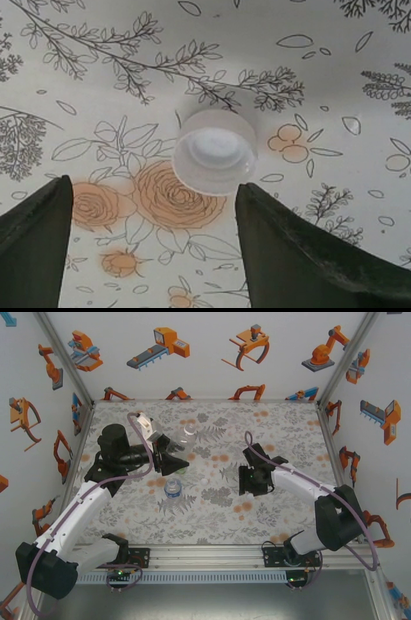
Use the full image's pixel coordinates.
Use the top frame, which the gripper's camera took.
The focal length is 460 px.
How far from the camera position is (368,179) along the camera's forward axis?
18.3cm

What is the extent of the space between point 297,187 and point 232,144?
0.04m

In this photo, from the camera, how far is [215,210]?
0.20 metres

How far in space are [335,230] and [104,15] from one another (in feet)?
0.42

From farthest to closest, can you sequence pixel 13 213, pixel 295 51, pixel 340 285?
pixel 295 51 → pixel 13 213 → pixel 340 285

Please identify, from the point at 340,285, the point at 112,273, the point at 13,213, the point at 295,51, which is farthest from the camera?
the point at 112,273

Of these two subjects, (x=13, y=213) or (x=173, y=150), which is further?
(x=173, y=150)

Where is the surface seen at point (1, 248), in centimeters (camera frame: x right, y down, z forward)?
(-3.9, 1.8, 8.4)

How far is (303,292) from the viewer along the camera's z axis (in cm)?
8.2

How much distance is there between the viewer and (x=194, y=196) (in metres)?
0.20

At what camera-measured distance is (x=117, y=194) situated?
0.652 ft

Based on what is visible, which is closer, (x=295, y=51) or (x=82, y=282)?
(x=295, y=51)

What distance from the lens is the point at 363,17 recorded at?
0.14 metres

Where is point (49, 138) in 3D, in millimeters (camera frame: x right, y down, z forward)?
(-64, -6, 184)

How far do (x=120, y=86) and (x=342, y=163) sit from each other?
88 millimetres

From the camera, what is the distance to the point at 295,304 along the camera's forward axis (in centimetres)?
8.7

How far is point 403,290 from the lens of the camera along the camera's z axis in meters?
0.07

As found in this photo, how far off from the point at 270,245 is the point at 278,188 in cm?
8.6

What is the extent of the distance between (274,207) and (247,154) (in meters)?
0.05

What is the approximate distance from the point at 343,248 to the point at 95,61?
0.11 meters

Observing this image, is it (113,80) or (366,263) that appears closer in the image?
(366,263)

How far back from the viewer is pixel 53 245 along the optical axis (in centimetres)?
11.7

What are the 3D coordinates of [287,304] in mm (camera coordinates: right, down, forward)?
(16, 29, 92)
